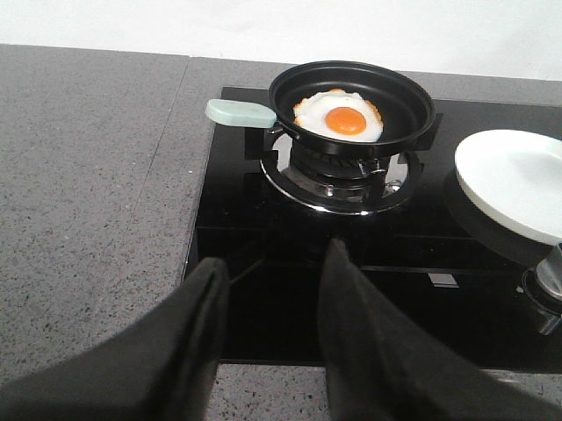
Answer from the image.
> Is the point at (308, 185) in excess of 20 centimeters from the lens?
yes
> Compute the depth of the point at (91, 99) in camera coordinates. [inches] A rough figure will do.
22
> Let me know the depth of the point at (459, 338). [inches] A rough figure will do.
13
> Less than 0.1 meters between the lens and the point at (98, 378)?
yes
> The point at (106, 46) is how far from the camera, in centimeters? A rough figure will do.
68
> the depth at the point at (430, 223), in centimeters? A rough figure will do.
43
